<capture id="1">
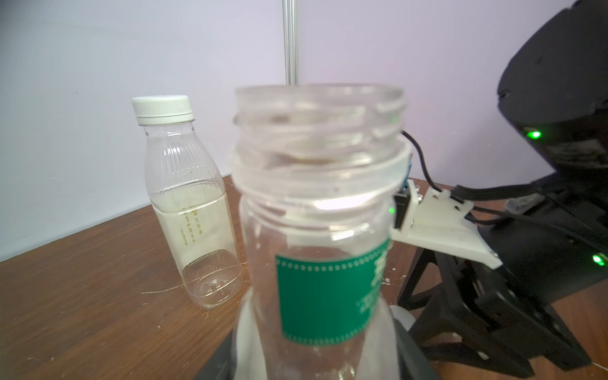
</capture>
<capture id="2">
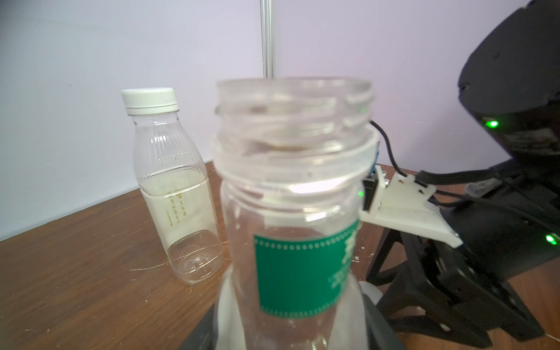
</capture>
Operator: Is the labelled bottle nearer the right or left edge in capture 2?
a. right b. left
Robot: b.
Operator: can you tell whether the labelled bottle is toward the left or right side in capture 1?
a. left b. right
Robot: a.
